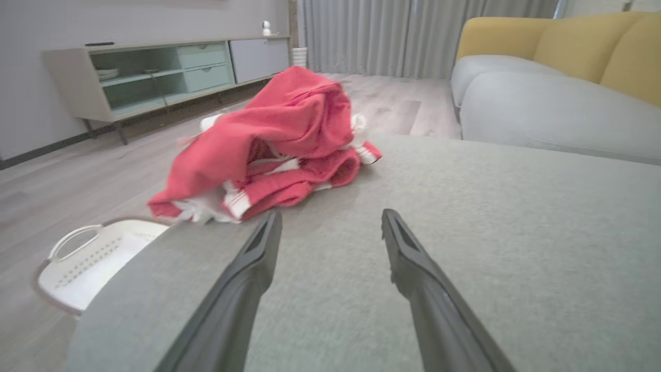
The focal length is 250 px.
### Tell me how wide the garment at pixel x=278, y=144 is. No need to be exact.
10 cm

### length the garment at pixel x=278, y=144 please
No need to be exact.
22 cm

### Could you check which is nearer to the camera, the white laundry basket at pixel x=88, y=261 or the garment at pixel x=278, y=144?
the garment

